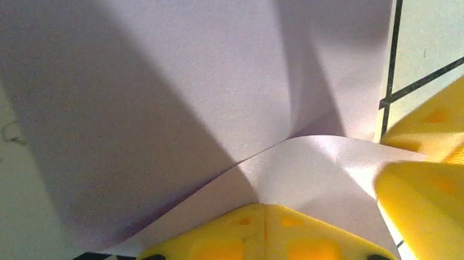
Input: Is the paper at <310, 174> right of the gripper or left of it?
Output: Right
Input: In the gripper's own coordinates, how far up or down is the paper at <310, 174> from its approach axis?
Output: Up 0.3 inches
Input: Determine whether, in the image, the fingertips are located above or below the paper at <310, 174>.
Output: Below
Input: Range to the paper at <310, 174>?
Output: 3.9 inches
